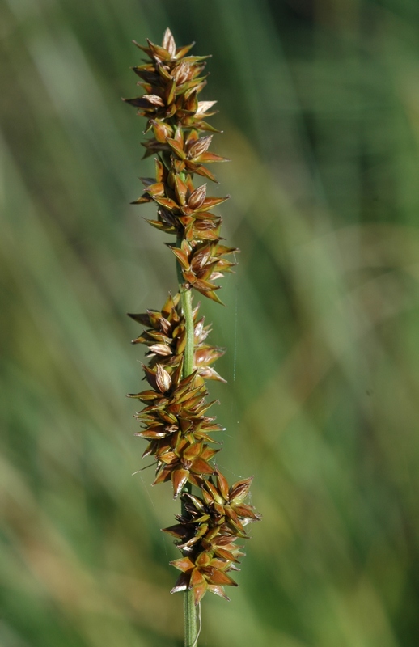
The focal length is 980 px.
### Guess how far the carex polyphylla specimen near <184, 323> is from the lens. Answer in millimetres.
108 millimetres.

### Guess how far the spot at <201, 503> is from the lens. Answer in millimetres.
109 millimetres.

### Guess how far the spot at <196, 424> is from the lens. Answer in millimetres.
106 millimetres.

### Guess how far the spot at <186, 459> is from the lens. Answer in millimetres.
105 millimetres.

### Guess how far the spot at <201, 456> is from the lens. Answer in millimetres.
107 millimetres.

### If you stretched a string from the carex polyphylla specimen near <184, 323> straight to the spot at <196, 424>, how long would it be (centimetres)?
1.1 centimetres.

